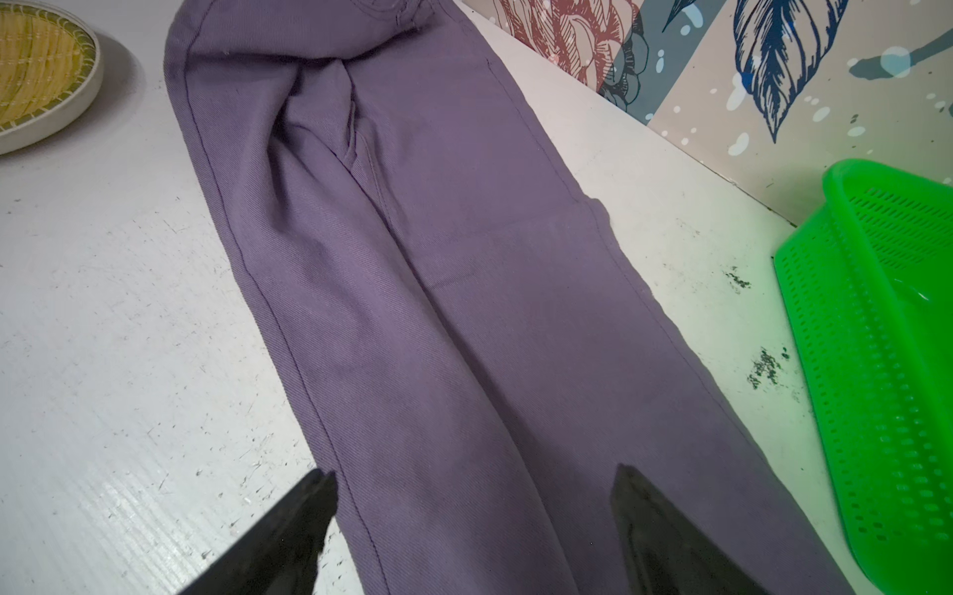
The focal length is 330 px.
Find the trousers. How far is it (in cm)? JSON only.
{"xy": [488, 366], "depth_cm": 26.6}
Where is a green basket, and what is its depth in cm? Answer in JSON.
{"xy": [865, 263], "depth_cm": 26.4}
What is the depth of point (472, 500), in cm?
21.7
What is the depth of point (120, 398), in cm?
21.5
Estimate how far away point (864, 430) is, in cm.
25.5
